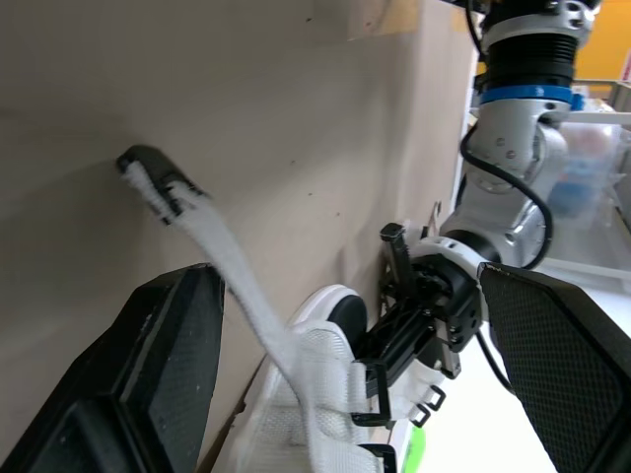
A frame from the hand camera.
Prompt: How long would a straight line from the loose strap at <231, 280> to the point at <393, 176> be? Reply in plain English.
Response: The vector from the loose strap at <231, 280> to the point at <393, 176> has a length of 23.0cm.

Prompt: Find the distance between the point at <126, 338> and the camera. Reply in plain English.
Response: Measured from the camera, the point at <126, 338> is 6.1cm away.

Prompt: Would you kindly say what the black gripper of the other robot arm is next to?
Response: The white shoe

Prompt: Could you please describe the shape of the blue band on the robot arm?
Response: It is shaped like a ring that wraps around the arm.

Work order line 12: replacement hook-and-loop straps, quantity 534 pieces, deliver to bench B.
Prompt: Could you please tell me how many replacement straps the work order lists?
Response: 534 pieces

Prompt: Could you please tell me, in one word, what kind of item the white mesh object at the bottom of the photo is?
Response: Shoe

